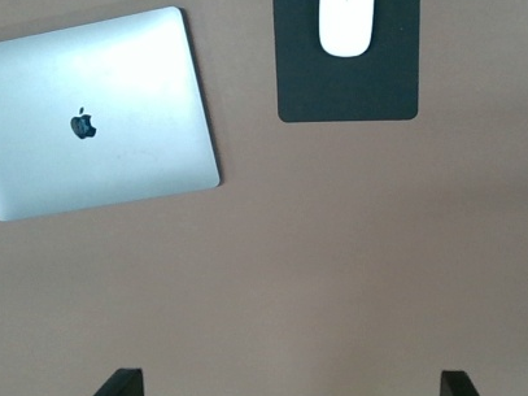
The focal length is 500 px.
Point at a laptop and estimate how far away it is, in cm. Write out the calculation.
Position in the image: (81, 117)
Edges: (61, 30), (97, 205)
Span in the image = √((97 - 61)² + (205 - 30)²) = 179 px
Actual span ≈ 21.1 cm
Distance = focal length × actual span / span in the image = 500 × 21.1 / 179 = 58.9 cm
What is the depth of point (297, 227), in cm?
63.5
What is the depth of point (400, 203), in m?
0.62
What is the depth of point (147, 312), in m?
0.68
